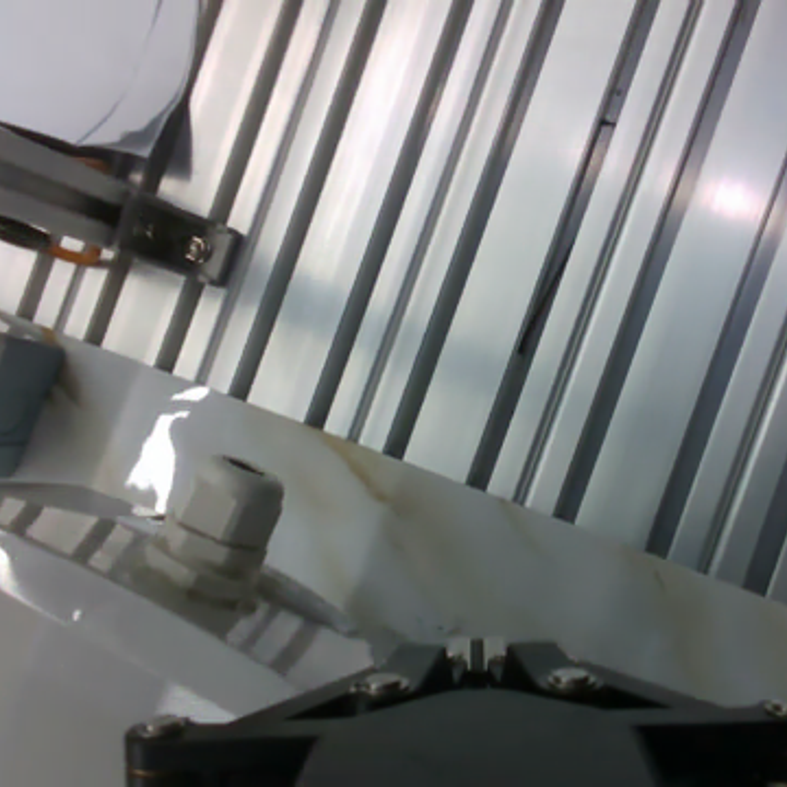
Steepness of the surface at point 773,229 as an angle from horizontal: 0 degrees
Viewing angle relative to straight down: 20 degrees
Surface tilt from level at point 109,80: 6 degrees
